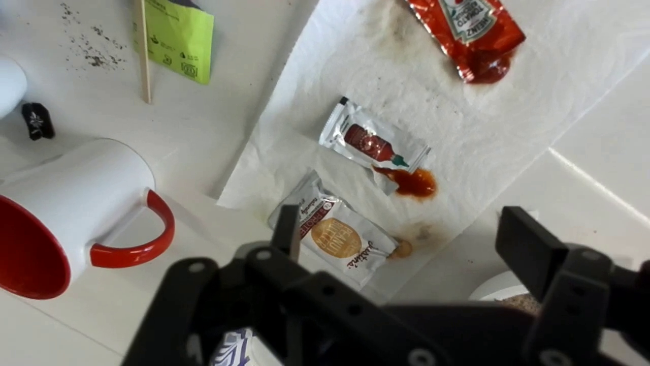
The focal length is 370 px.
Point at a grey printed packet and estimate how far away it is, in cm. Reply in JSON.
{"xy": [342, 235], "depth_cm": 31.0}
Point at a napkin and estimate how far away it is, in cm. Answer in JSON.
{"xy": [366, 56], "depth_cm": 24.7}
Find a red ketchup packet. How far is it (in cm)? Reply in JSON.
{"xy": [475, 29], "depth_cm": 22.5}
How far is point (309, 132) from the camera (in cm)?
27.9
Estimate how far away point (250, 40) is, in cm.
25.8
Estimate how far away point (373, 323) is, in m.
0.08
